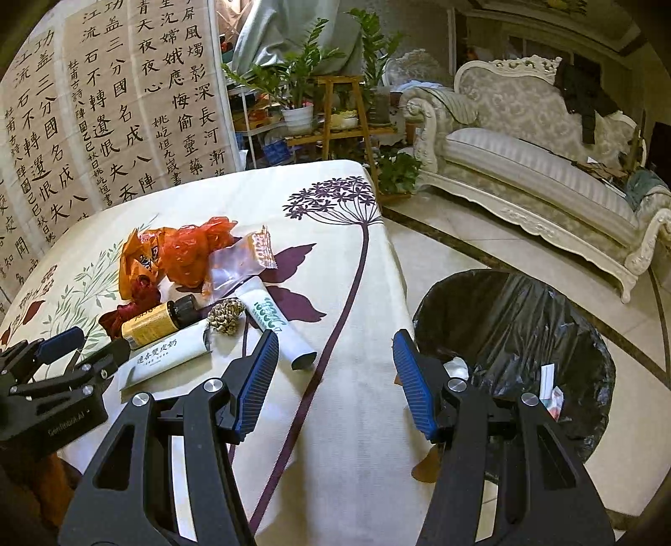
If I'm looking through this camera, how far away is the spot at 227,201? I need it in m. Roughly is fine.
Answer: It's roughly 0.33 metres from the lens.
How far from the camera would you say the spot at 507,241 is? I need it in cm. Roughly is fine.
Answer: Approximately 120 centimetres.
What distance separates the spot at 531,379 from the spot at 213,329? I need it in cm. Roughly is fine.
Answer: Roughly 35 centimetres.
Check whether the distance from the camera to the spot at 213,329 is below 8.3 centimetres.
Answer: no
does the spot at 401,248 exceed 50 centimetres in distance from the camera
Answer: yes
